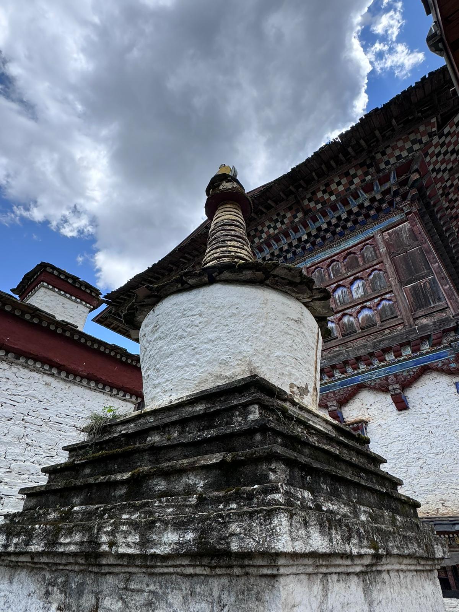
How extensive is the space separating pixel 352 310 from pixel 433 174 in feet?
12.5

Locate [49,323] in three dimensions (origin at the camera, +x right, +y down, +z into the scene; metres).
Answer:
(-3.04, 0.30, 6.26)

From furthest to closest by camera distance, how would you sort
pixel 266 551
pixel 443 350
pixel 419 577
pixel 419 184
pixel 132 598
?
pixel 419 184 > pixel 443 350 > pixel 419 577 > pixel 132 598 > pixel 266 551

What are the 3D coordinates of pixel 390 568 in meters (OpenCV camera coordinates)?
(0.96, 1.57, 2.21)

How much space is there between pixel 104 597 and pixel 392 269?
26.5 ft

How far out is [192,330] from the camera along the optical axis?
2746mm

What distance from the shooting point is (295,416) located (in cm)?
222

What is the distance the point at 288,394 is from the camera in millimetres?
2398

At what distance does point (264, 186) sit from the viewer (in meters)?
10.6

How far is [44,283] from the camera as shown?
34.0 ft

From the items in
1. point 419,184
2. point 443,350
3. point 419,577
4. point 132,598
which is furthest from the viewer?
point 419,184

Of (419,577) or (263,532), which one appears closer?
(263,532)

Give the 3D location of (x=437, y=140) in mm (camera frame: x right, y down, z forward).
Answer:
(4810, -3821, 8562)

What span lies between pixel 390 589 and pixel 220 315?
196 centimetres

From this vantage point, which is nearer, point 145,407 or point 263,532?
point 263,532

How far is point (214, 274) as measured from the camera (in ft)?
9.61

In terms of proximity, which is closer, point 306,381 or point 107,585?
point 107,585

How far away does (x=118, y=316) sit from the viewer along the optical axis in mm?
11805

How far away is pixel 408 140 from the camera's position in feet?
27.1

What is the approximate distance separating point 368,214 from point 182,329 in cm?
779

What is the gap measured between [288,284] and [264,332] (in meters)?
0.50

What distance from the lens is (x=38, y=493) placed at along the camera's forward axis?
2.72 metres

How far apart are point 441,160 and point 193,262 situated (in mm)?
6801
